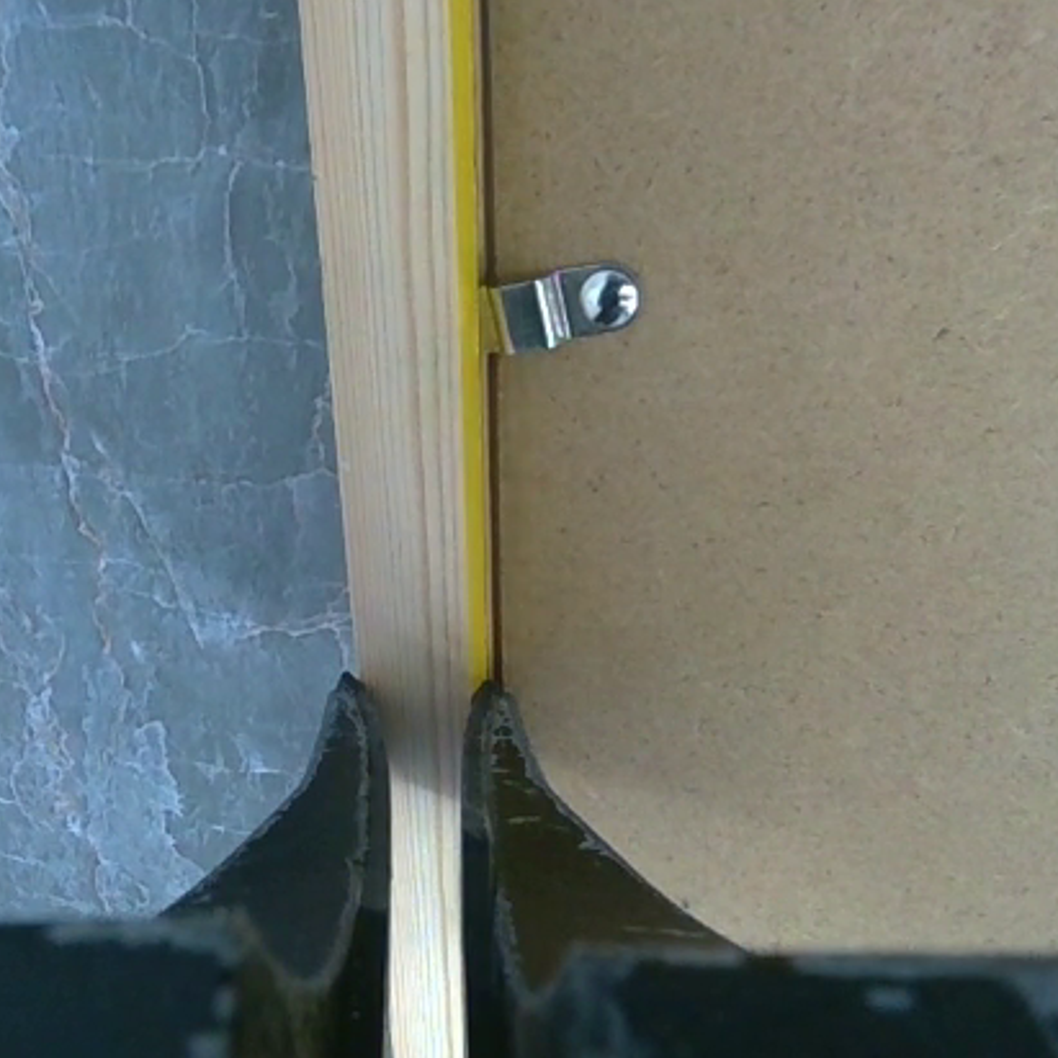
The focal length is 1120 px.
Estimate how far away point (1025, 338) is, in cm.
11.1
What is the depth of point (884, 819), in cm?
14.2
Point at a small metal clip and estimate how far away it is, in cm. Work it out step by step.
Location: (580, 299)
Opposite edges: (487, 327), (636, 287)
Apparent span = √((636 − 487)² + (327 − 287)²) = 154 px
Actual span ≈ 1.7 cm
Distance from the camera = focal length × actual span ÷ apparent span = 1120 × 1.7 ÷ 154 = 12.4 cm
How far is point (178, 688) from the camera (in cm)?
18.1
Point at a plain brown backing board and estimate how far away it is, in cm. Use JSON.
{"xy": [1012, 505], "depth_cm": 11.9}
